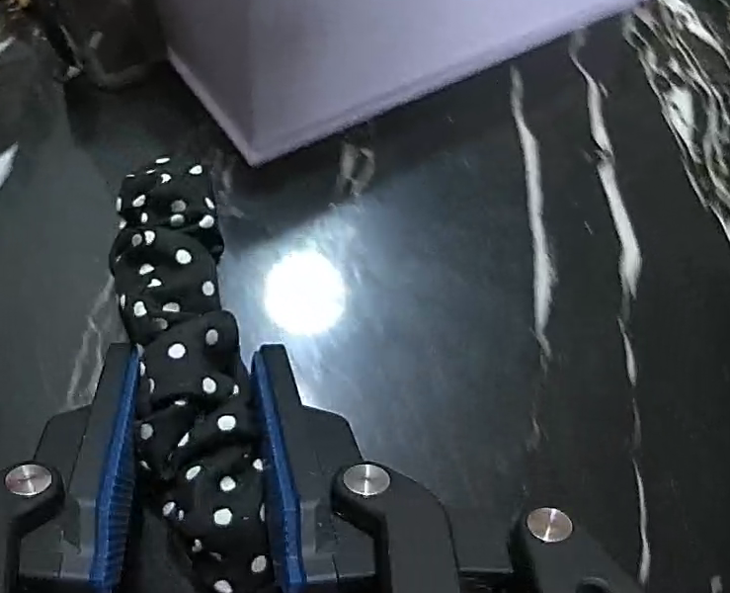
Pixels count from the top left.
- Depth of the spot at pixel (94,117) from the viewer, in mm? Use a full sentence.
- Along the camera's viewing axis, the spot at pixel (94,117) is 166 mm out.
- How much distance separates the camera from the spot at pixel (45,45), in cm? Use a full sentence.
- The distance between the lens and the spot at pixel (45,45) is 18.1 cm.
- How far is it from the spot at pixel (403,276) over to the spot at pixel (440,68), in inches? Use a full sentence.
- The segment joining the spot at pixel (403,276) and the spot at pixel (440,68) has a length of 2.9 in.
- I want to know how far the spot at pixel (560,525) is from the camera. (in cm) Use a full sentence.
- The camera is separated from the spot at pixel (560,525) by 7.9 cm.
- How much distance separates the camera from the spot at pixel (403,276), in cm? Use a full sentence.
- Relative to the camera, the spot at pixel (403,276) sits at a depth of 15.2 cm.
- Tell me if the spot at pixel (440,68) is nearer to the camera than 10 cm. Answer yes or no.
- no
